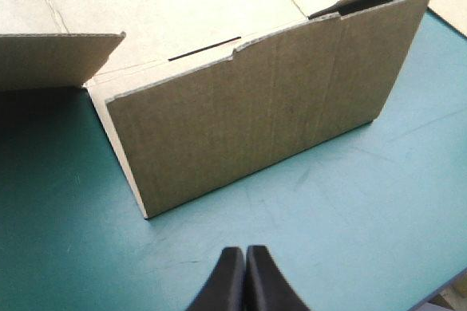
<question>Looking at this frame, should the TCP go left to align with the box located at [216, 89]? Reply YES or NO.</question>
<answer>YES</answer>
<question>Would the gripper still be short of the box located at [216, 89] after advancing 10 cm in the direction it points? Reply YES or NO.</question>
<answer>NO</answer>
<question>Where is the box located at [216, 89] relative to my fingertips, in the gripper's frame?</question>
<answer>left 1.2 cm, then up 4.4 cm, then forward 7.5 cm</answer>
